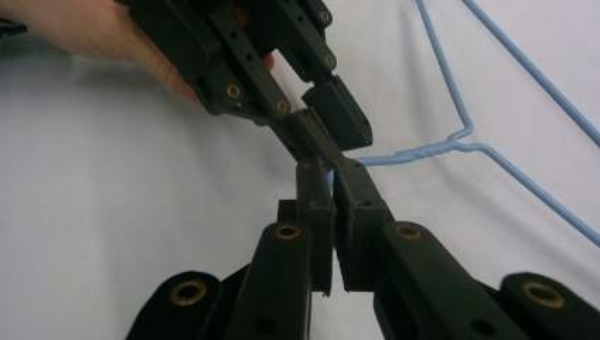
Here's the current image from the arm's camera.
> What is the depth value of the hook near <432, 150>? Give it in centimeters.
19 cm
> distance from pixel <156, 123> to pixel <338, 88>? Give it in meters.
0.13 m
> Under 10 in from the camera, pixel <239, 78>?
Yes
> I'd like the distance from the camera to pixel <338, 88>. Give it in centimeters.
15 cm
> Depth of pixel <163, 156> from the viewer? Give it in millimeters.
195 mm
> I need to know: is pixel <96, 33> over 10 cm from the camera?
Yes
